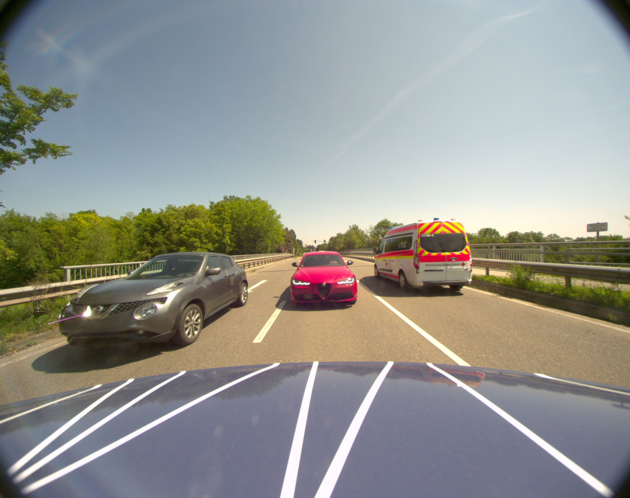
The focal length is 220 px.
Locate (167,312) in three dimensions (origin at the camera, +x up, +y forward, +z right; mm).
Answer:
(-907, 3280, -2204)

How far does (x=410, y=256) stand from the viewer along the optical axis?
682 cm

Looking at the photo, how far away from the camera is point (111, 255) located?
38.6 m

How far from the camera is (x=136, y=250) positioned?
128 feet

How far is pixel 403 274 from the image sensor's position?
24.2 feet

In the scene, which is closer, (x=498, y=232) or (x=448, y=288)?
(x=448, y=288)

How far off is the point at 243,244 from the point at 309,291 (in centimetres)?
5464

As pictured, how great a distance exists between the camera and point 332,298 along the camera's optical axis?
18.2 ft

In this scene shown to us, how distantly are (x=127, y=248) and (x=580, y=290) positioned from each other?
171 ft

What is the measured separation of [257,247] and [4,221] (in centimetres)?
4828

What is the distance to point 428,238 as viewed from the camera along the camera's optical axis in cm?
596

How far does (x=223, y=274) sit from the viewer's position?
542 cm

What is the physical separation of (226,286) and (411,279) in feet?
17.2

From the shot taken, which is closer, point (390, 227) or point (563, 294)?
point (563, 294)

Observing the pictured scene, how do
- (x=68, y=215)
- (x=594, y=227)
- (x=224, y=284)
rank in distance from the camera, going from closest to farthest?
(x=224, y=284)
(x=594, y=227)
(x=68, y=215)

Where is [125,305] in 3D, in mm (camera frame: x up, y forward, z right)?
(-796, 3241, -2792)

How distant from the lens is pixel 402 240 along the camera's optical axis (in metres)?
7.74

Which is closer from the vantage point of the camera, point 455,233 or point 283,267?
point 455,233

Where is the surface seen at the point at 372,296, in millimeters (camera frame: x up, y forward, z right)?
(-1515, 7536, 1936)

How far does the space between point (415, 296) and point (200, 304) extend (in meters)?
5.55

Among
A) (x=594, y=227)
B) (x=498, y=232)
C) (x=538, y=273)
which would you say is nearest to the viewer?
(x=538, y=273)

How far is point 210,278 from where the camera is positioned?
174 inches

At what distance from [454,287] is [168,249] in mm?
45730
